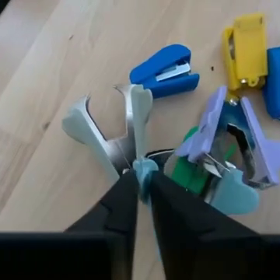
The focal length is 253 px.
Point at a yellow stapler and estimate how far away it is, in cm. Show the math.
Location: (245, 47)
Opposite edges: (241, 15), (247, 87)
Apparent size = sqrt((247 - 241)^2 + (87 - 15)^2) = 72 px
True size ≈ 3.8 cm
Depth = focal length * true size / apparent size = 253 * 3.8 / 72 = 13.4 cm
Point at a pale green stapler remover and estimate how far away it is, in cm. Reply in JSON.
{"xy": [95, 139], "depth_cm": 12.9}
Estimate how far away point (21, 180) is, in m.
0.15
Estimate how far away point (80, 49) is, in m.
0.18
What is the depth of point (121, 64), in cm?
16.9
